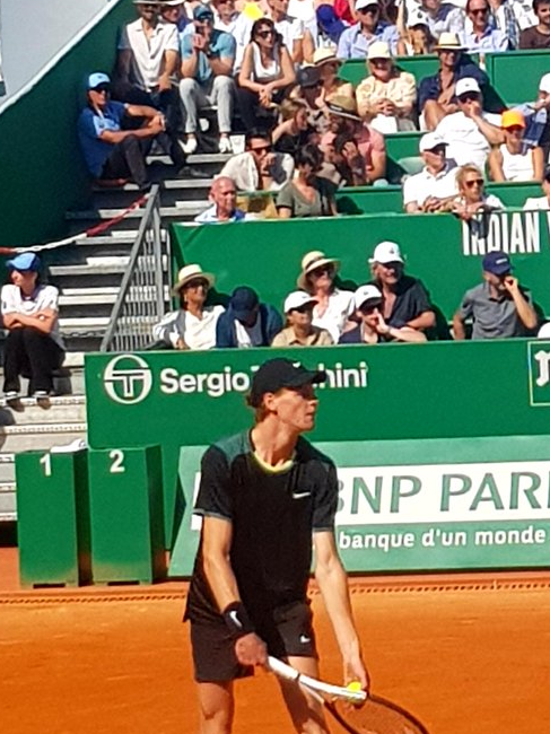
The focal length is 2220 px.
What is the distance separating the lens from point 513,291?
1663cm

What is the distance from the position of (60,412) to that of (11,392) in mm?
479

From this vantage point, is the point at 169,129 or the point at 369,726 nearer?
the point at 369,726

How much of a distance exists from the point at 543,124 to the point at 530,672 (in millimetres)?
7639

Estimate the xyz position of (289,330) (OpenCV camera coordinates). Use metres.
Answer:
(0.11, -0.27, 16.46)

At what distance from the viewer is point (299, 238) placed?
17431mm

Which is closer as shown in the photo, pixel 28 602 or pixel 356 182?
pixel 28 602

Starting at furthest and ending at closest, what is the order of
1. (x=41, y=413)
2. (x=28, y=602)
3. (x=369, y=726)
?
(x=41, y=413) → (x=28, y=602) → (x=369, y=726)

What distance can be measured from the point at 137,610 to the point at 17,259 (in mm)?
4411

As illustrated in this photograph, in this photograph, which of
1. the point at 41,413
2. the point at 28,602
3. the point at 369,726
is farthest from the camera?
the point at 41,413

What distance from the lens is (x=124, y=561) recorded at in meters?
15.6

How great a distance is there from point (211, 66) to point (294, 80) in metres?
0.89

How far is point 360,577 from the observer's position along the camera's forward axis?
50.6 ft

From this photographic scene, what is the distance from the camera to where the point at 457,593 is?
1472 centimetres

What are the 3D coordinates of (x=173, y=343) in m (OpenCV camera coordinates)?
(-0.77, -0.18, 16.79)

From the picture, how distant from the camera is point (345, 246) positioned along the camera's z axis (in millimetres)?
17437

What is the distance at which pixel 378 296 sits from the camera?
1679 centimetres

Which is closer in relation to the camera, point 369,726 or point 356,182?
point 369,726

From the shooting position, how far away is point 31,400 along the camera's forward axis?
1807cm

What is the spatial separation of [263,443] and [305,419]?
182 mm

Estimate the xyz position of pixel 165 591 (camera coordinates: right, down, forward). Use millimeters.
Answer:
(-751, 1539, 15325)

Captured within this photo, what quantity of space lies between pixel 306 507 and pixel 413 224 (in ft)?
32.5

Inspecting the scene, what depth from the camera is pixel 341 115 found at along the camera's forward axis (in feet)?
61.7
